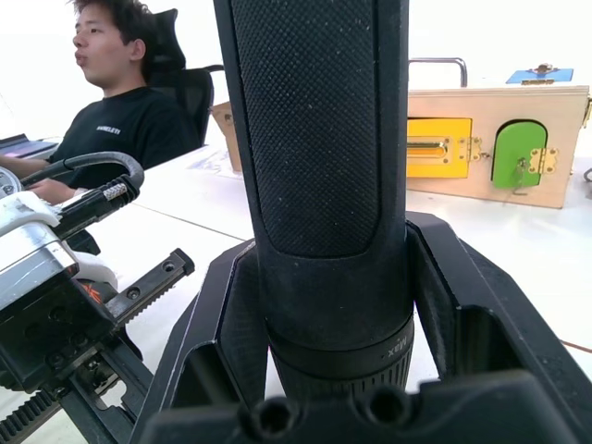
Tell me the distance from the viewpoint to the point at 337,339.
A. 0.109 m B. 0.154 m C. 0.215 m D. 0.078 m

D.

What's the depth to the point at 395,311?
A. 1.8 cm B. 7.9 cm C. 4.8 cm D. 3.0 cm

B.

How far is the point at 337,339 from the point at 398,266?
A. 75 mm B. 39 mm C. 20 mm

C.

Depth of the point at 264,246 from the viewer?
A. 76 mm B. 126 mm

A.

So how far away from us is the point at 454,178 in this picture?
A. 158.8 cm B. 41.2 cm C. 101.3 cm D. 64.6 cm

B.

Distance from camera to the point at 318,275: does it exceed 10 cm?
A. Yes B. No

B.

